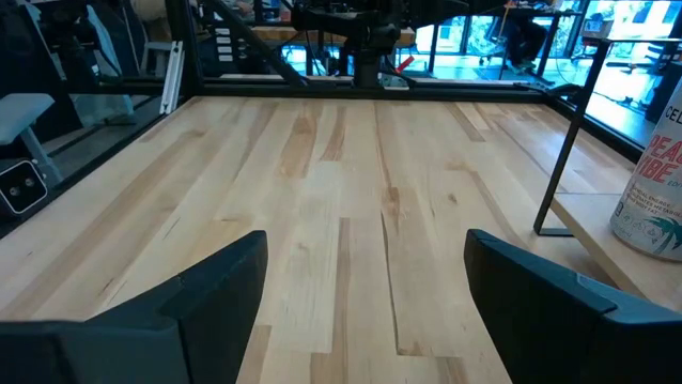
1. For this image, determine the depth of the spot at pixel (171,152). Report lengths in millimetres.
526 mm
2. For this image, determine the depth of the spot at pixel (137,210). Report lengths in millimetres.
391 mm
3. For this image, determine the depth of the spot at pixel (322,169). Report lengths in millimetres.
478 mm
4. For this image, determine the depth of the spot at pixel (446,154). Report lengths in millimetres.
523 mm
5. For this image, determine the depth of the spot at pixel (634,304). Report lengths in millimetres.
62 mm
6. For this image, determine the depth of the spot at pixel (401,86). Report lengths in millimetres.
796 mm
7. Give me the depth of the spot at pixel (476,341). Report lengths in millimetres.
245 mm
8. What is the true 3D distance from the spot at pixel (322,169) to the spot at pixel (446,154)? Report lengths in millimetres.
192 mm
